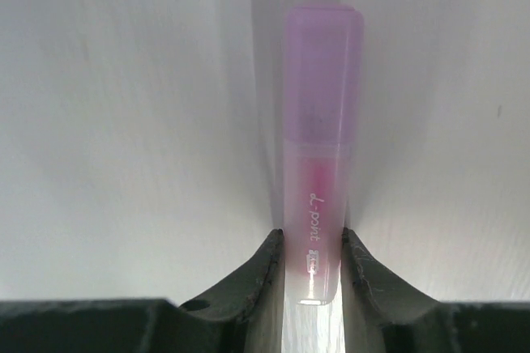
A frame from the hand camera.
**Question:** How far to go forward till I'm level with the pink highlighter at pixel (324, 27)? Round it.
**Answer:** 2 centimeters

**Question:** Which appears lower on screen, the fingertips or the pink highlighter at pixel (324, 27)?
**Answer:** the fingertips

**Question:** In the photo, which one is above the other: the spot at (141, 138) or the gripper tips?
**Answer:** the spot at (141, 138)

